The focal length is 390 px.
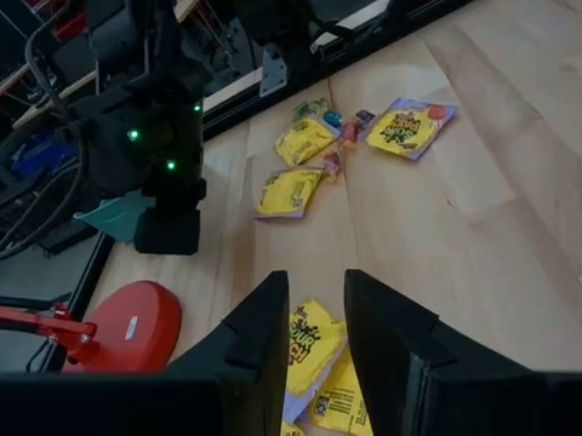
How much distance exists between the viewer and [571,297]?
24.8cm

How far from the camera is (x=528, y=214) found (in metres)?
0.298

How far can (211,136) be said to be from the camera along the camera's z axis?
2.231ft

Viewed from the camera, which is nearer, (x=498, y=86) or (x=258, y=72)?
(x=498, y=86)

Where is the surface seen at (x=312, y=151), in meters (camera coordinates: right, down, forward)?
(0.025, -0.081, 0.486)

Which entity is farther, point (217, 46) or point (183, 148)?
point (217, 46)

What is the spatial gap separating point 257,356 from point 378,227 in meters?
0.313

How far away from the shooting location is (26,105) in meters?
3.170

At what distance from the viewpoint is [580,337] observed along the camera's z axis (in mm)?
232

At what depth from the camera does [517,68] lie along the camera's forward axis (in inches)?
16.09

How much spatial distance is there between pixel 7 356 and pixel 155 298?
2456 mm

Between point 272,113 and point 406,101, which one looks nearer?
point 406,101

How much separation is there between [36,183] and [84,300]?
241.5 cm

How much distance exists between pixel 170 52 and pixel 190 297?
250 millimetres

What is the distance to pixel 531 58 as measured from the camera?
40.8cm

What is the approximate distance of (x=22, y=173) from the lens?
9.567 feet

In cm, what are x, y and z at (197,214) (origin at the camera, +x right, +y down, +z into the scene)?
(-9.7, -0.3, 40.0)

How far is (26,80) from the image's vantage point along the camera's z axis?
3.158m

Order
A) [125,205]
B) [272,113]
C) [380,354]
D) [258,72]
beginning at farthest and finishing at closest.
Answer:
[258,72], [272,113], [125,205], [380,354]

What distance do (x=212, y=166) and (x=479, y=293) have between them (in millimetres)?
439

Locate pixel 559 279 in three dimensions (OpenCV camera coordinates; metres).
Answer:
(0.173, 0.040, 0.258)

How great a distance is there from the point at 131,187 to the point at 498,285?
290mm

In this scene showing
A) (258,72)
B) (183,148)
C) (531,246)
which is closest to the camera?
(531,246)
